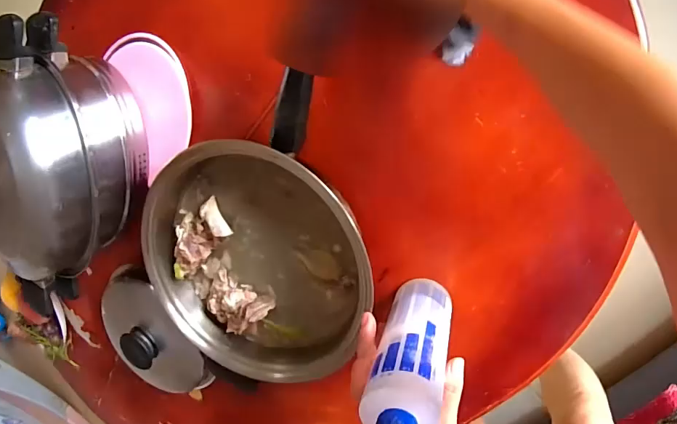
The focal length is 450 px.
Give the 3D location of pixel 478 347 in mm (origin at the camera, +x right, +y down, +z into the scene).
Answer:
(161, 162, 493)

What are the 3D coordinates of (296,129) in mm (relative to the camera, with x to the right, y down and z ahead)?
(-39, -72, 396)

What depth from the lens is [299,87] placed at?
0.37m

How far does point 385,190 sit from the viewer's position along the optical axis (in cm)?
46.6

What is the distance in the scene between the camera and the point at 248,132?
1.578 ft

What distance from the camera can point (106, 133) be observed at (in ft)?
1.43

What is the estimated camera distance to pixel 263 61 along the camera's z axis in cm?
45.5

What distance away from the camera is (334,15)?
1.356ft

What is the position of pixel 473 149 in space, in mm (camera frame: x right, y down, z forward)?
(127, -61, 410)

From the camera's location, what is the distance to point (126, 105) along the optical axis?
45.6 centimetres

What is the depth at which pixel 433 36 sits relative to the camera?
0.39m

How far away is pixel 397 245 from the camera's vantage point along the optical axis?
0.48m
